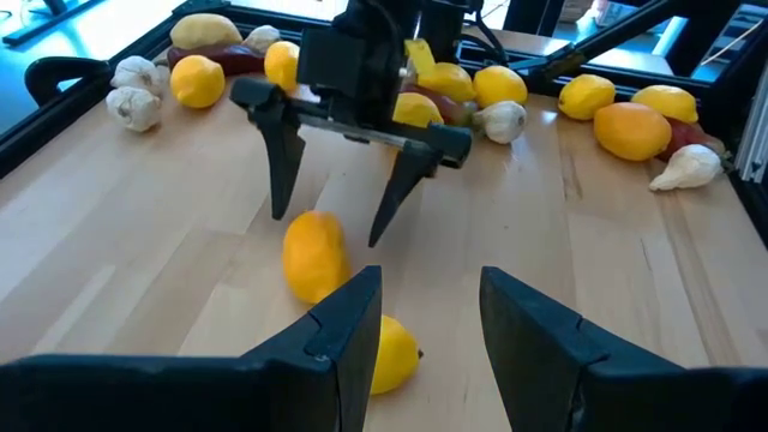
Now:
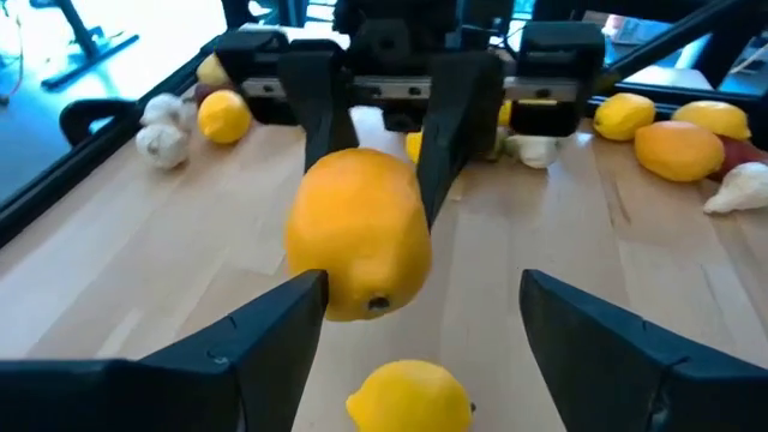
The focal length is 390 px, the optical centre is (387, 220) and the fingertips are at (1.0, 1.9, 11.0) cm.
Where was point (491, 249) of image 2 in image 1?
[452, 218]
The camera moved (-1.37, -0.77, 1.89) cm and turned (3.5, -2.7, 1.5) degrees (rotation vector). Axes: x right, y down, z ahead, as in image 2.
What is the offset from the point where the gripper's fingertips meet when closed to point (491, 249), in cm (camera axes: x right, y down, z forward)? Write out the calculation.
Match in image 1: (452, 218)
Lens distortion: small
With the camera's turn undone = (452, 218) rotated by (-3.5, 2.7, -1.5) degrees = (471, 240)
Parallax in x = 471 - 491 = -20 px
Pixels from centre = 471 - 387 = 84 px
Depth = (focal length * move right - pixels from centre * move ahead) / parallax = (390 * (-1.37) - 84 * 1.89) / (-20) = (-534.3 - 158.76) / (-20) = -693.06 / (-20) = 34.7 cm
Right of the camera = (x - centre x) * depth / focal length = (491 - 387) * 34.7 / 390 = 9.3 cm
Down from the camera = (y - centre y) * depth / focal length = (249 - 220) * 34.7 / 390 = 2.6 cm
From the fingertips = (right, down, depth) - fingertips = (9.3, 2.6, 34.7) - (1.0, 1.9, 11.0) = (8.3, 0.7, 23.7) cm
Would the fingertips close on that exact spot? no
